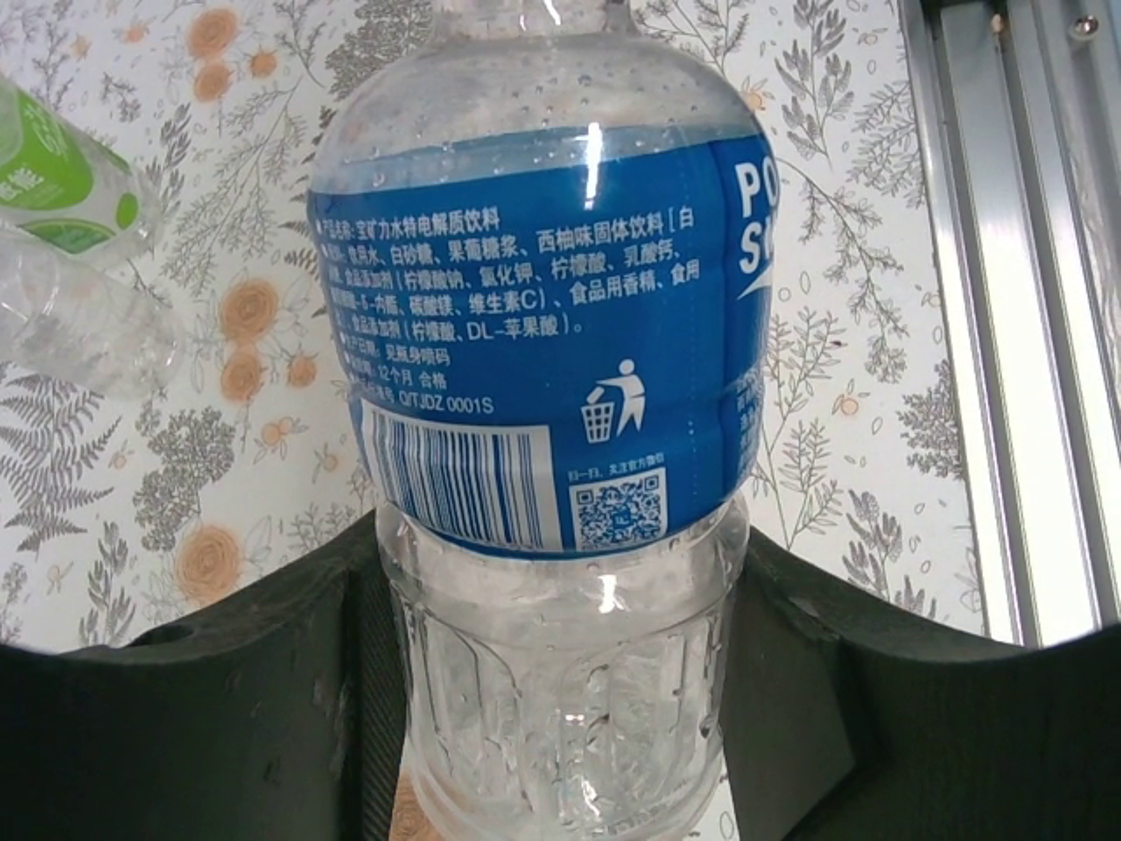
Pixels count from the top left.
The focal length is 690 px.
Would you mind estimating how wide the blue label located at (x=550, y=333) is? 5.2 centimetres
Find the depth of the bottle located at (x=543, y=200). 6.6 centimetres
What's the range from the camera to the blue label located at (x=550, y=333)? 7.1 centimetres
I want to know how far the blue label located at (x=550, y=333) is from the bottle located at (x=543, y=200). 1.3 centimetres
